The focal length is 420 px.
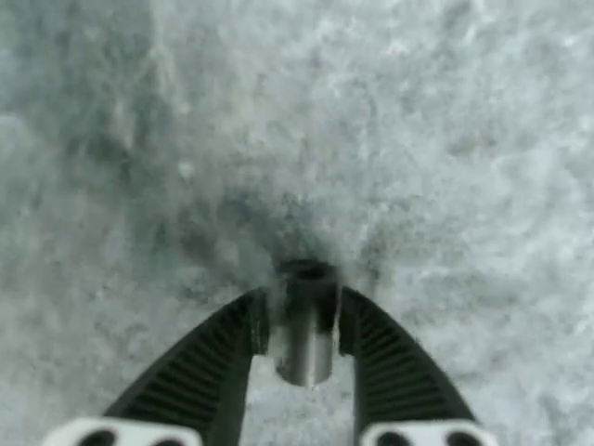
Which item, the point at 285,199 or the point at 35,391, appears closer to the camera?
the point at 285,199

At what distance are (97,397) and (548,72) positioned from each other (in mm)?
176

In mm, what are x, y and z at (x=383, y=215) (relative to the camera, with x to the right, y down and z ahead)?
(22, -2, 120)

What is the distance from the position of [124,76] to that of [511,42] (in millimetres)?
104

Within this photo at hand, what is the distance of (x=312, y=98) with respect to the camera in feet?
0.374

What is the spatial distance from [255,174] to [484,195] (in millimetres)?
64

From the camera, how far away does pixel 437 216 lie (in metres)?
0.118

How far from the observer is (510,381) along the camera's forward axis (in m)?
0.130

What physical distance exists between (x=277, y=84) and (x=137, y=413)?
0.085 metres

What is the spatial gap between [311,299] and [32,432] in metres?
0.135

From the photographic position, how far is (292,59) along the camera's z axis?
0.112m

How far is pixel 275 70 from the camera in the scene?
0.372 feet

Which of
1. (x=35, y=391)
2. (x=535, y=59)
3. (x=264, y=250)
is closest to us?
(x=535, y=59)

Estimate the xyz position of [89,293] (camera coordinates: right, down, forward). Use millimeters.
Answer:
(-73, 23, 140)

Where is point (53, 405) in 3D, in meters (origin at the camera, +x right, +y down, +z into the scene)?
(-0.095, 0.068, 0.156)

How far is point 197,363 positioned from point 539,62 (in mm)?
110

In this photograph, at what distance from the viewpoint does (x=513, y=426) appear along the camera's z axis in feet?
0.441

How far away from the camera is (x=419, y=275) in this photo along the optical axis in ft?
0.405

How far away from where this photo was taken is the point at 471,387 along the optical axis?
0.132 meters

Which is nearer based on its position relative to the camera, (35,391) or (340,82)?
(340,82)

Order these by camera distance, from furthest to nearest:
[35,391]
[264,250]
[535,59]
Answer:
1. [35,391]
2. [264,250]
3. [535,59]

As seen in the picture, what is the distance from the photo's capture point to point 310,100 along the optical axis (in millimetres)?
114
